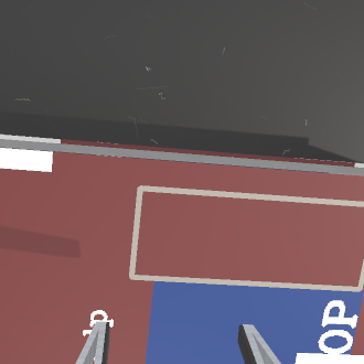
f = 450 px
Q1. The book seen at <67, 244> — depth?
A) 0.132 m
B) 0.032 m
C) 0.065 m
A1. A

Q2. Which one is closer up, the surface at <252, 152> or the surface at <244, 210>?
A) the surface at <244, 210>
B) the surface at <252, 152>
A2. A

Q3. camera distance: the surface at <58, 247> less than the surface at <257, 81>?
A) No
B) Yes
A3. B

Q4. Find the distance between the surface at <257, 81> and the surface at <58, 247>.
A) 0.088 m
B) 0.133 m
C) 0.201 m
A4. A

Q5. Quick sanity check: the surface at <267, 323> more than 0.06 m out from the camera?
A) Yes
B) No
A5. A

Q6. Looking at this photo, what's the depth of the surface at <249, 204>?
A) 0.272 m
B) 0.139 m
A6. B

Q7. How far is it from the book seen at <67, 244> over to the surface at <249, 204>?
A) 0.016 m
B) 0.057 m
C) 0.030 m
A7. B

Q8. Work out how far the surface at <284, 201> is from the camera's viewpoint.
A) 0.290 m
B) 0.141 m
A8. B

